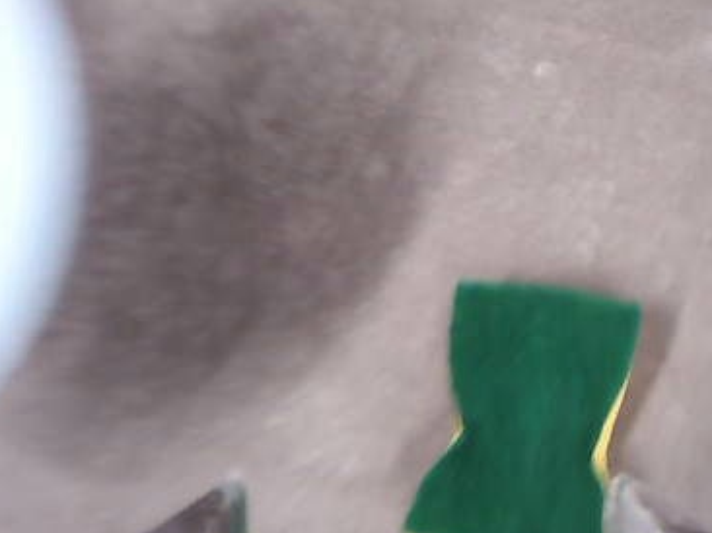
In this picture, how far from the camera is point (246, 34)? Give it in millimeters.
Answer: about 439 mm
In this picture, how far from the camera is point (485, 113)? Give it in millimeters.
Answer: about 383 mm
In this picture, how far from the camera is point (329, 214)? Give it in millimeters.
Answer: about 381 mm
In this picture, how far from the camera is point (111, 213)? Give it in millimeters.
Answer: about 412 mm
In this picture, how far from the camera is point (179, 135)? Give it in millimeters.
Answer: about 421 mm
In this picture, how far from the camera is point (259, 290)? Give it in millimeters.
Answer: about 374 mm
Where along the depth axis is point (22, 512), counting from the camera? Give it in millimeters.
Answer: about 364 mm
